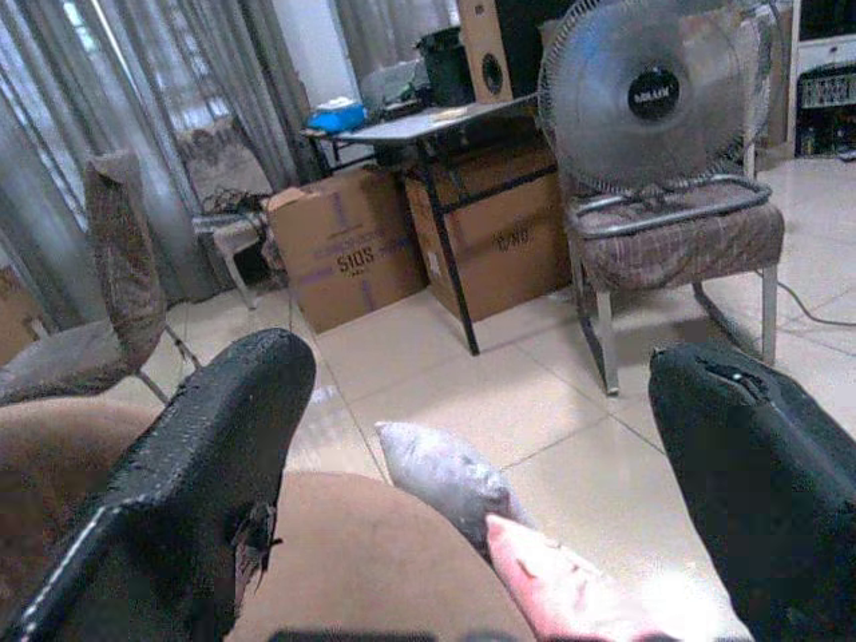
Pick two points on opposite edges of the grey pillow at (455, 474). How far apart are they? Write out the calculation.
Physical size ≈ 10.1 cm
Opposite edges: (431, 505), (475, 449)
Apparent size = √((475 − 431)² + (505 − 449)²) = 71 px
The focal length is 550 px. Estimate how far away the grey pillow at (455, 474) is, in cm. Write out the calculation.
Depth = focal length × physical size ÷ apparent size = 550 × 10.1 ÷ 71 = 78.2 cm
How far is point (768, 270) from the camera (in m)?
1.15
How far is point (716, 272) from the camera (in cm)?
113.9
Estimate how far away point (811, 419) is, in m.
0.07
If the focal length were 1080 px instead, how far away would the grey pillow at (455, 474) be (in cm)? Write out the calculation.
Depth = focal length × physical size ÷ apparent size = 1080 × 10.1 ÷ 71 = 153.6 cm
